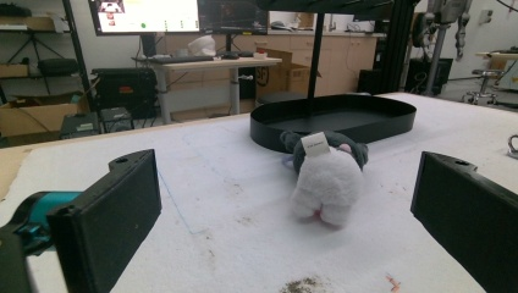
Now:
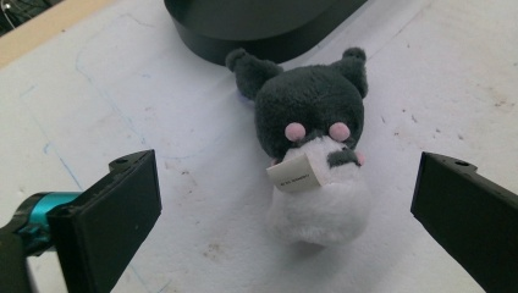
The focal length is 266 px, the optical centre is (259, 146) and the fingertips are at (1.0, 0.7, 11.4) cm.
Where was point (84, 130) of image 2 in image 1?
[176, 160]
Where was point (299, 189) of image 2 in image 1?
[317, 151]
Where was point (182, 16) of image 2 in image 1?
[260, 120]
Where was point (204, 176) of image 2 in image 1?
[249, 188]
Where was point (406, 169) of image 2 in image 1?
[397, 207]
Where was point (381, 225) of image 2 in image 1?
[377, 230]
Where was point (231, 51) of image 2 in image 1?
[284, 131]
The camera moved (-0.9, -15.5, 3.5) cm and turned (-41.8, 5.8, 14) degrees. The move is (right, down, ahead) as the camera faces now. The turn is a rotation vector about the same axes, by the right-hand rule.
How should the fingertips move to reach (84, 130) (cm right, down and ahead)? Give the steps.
Same point in image 1: (176, 160)
Lens distortion: small
Corrected for the turn = (176, 160) rotated by (41.8, -5.8, -14) degrees = (98, -36)
Shift in y = -36 − 130 = -166 px
Pixels from centre = -36 − 146 = -182 px
Depth = (focal length × move down − pixels from centre × move ahead) ÷ shift = (266 × (-15.5) − (-182) × 3.5) ÷ (-166) = (-4123 − (-637)) ÷ (-166) = -3486 ÷ (-166) = 21.0 cm
Right of the camera = (x − centre x) × depth ÷ focal length = (84 − 259) × 21.0 ÷ 266 = -13.8 cm
Down from the camera = (y − centre y) × depth ÷ focal length = (130 − 146) × 21.0 ÷ 266 = -1.3 cm
From the fingertips = (right, down, depth) − fingertips = (-13.8, -1.3, 21.0) − (1.0, 0.7, 11.4) = (-14.8, -2.0, 9.6) cm
Would closing now pinch that exact spot? no
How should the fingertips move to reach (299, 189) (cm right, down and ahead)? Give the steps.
Same point in image 1: (317, 151)
Lens distortion: small
Corrected for the turn = (317, 151) rotated by (41.8, -5.8, -14) degrees = (272, -96)
Shift in y = -96 − 189 = -285 px
Pixels from centre = -96 − 146 = -242 px
Depth = (focal length × move down − pixels from centre × move ahead) ÷ shift = (266 × (-15.5) − (-242) × 3.5) ÷ (-285) = (-4123 − (-847)) ÷ (-285) = -3276 ÷ (-285) = 11.5 cm
Right of the camera = (x − centre x) × depth ÷ focal length = (299 − 259) × 11.5 ÷ 266 = 1.7 cm
Down from the camera = (y − centre y) × depth ÷ focal length = (189 − 146) × 11.5 ÷ 266 = 1.9 cm
From the fingertips = (right, down, depth) − fingertips = (1.7, 1.9, 11.5) − (1.0, 0.7, 11.4) = (0.7, 1.2, 0.1) cm
Would closing now pinch that exact spot? maybe
